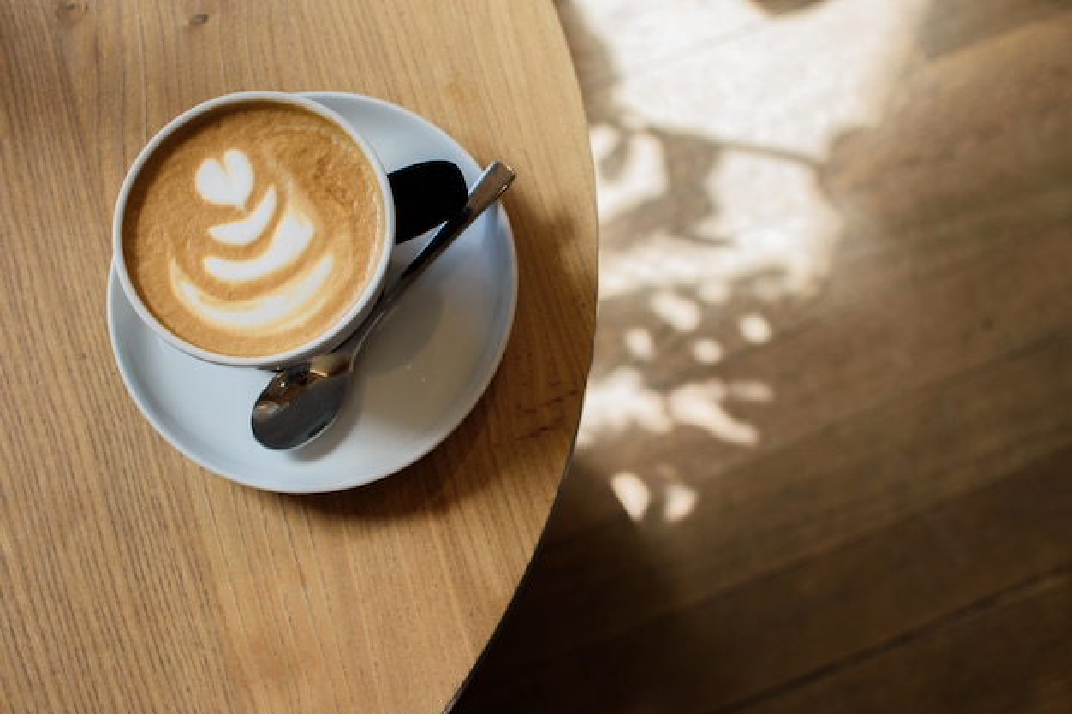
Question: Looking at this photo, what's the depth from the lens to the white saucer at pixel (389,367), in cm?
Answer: 48.6 centimeters

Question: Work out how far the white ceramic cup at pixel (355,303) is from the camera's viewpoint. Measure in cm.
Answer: 46.3 centimeters

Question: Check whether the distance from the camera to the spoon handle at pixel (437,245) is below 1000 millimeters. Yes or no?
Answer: Yes

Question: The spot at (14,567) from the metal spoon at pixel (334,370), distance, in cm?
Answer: 13.5 centimeters

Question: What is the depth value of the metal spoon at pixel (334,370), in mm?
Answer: 480 millimeters

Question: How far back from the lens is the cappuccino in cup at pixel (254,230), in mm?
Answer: 468 millimeters

